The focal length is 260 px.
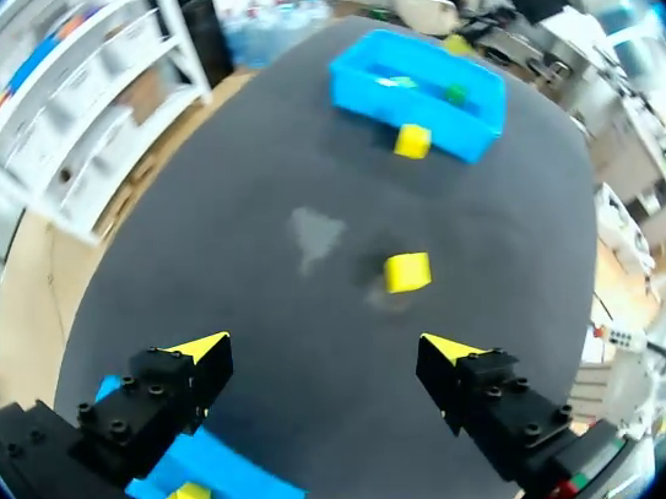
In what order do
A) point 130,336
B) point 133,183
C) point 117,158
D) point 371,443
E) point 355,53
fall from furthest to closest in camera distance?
point 133,183, point 117,158, point 355,53, point 130,336, point 371,443

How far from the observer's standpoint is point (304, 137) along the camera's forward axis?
0.320 m

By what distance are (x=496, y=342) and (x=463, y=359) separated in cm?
22.1

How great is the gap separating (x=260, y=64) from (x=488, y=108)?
5.465 feet

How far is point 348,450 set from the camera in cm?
20.2

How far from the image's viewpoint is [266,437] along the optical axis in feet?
0.672

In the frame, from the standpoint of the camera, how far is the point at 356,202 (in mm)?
288

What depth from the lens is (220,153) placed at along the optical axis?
31.2cm

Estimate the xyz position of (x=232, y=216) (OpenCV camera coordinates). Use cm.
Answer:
(-11.6, -3.8, 28.2)

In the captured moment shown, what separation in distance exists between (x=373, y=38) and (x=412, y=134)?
7.82 inches

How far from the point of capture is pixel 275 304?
0.251m

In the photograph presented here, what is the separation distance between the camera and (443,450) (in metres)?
0.198

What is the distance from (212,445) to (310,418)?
10.8cm

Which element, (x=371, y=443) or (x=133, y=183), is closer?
(x=371, y=443)

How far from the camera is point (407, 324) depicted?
0.246 metres

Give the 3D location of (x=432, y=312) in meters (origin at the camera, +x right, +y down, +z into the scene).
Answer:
(0.103, 0.065, 0.249)

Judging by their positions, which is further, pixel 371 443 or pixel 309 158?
pixel 309 158

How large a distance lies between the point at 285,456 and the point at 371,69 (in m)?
0.563

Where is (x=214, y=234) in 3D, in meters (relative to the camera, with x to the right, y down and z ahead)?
(-0.137, -0.017, 0.275)

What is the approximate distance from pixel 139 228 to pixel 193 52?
57.96 inches

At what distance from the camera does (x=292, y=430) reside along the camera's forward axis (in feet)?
0.685

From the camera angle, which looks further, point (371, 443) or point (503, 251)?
point (503, 251)

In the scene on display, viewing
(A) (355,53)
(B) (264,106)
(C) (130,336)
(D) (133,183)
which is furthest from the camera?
(D) (133,183)
